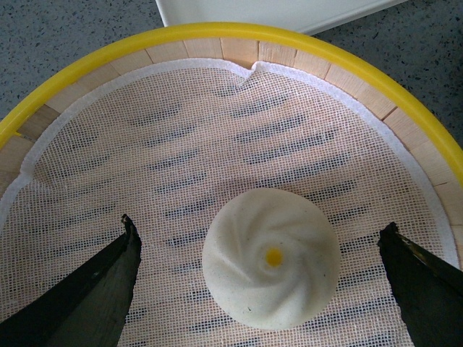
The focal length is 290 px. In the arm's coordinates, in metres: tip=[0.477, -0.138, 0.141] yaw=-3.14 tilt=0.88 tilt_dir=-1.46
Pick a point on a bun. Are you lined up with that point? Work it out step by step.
Bun: at (269, 270)
Where the gripper would land if it went straight down: (256, 240)
Gap right in the picture ≈ 0.004 m
Gap up in the picture ≈ -0.010 m
Picture right, in the arm's axes = (cos(yaw), sin(yaw)) = (cos(-3.14), sin(-3.14)) = (-1.000, -0.002)
Picture up, in the arm's axes = (-sin(yaw), cos(yaw)) = (0.002, -1.000)
Move = gap right × picture right + gap up × picture up = 0.004 × (-1.000, -0.002) + (-0.010) × (0.002, -1.000) = (-0.004, 0.010) m
Target = tip + move = (0.477, -0.138) + (-0.004, 0.010) = (0.473, -0.128) m
Distance to move = √((-0.004)² + 0.010²) = 0.011 m
Lined up (within 0.02 m)? 0.011 < 0.02, so yes
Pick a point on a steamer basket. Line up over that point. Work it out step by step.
Steamer basket: at (218, 32)
Where the gripper would land if it went straight down: (256, 240)
Gap right in the picture ≈ -0.016 m
Gap up in the picture ≈ 0.087 m
Picture right, in the arm's axes = (cos(yaw), sin(yaw)) = (cos(-3.14), sin(-3.14)) = (-1.000, -0.002)
Picture up, in the arm's axes = (-sin(yaw), cos(yaw)) = (0.002, -1.000)
Move = gap right × picture right + gap up × picture up = -0.016 × (-1.000, -0.002) + 0.087 × (0.002, -1.000) = (0.016, -0.087) m
Target = tip + move = (0.477, -0.138) + (0.016, -0.087) = (0.493, -0.225) m
Distance to move = √(0.016² + (-0.087)²) = 0.088 m
Already lined up (within 0.02 m)? 0.088 ≥ 0.02, so no
